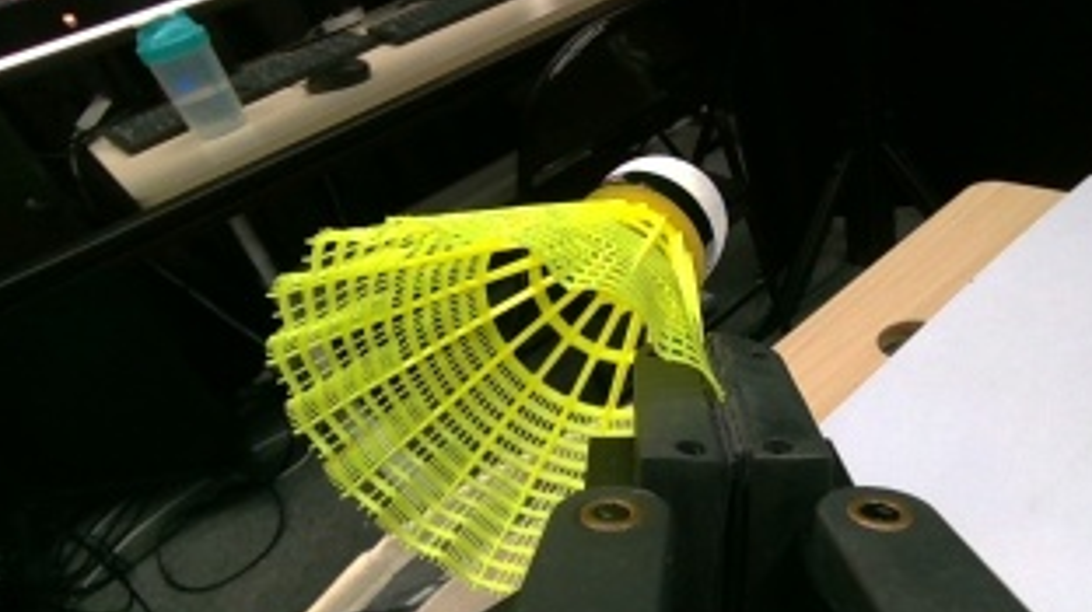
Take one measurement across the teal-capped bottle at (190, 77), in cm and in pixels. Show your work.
Real size ~ 7.5 cm
Endpoints: (167, 89), (217, 64)
Apparent size = sqrt((217 - 167)**2 + (89 - 64)**2) = 56 px
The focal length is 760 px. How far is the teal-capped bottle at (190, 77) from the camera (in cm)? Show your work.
Depth = focal length * real size / apparent size = 760 * 7.5 / 56 = 101.8 cm
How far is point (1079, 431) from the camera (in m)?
0.440
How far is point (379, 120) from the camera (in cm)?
93.9
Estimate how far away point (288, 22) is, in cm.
156.1
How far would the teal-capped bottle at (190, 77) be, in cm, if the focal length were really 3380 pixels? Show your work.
Depth = focal length * real size / apparent size = 3380 * 7.5 / 56 = 452.7 cm
